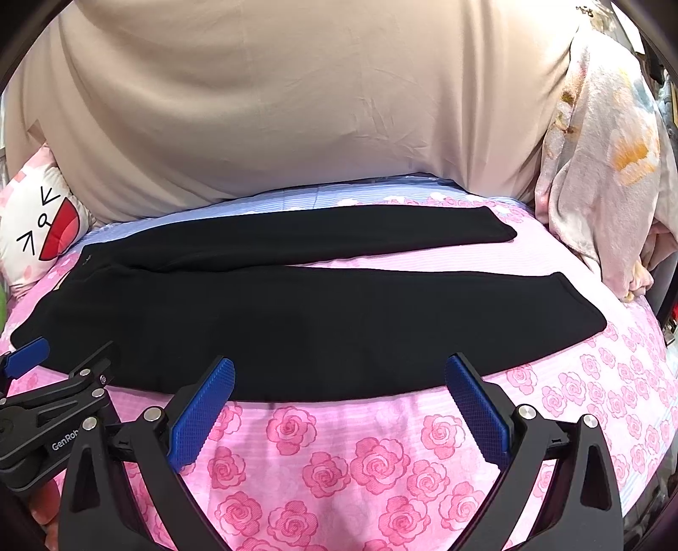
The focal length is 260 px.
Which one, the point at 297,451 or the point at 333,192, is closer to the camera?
the point at 297,451

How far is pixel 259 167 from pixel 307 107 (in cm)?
14.8

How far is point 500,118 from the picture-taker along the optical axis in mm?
388

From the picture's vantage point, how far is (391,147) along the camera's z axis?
0.462m

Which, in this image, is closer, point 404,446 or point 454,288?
point 404,446

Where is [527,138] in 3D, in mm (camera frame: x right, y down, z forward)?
(418, -326, 405)

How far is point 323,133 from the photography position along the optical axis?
1.350 feet

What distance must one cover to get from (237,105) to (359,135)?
0.225 metres

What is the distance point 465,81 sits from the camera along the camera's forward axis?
0.346 m

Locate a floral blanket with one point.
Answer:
(601,178)

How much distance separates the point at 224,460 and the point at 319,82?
0.529 meters

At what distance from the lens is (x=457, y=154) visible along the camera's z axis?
477 mm

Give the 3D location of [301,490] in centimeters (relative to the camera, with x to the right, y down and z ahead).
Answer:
(-3.5, 18.5, 18.3)

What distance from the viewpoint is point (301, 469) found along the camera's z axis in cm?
19.6

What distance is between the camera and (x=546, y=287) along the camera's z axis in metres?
0.338

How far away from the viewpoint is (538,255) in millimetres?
405

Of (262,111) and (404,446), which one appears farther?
(262,111)

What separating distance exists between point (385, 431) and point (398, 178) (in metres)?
0.539
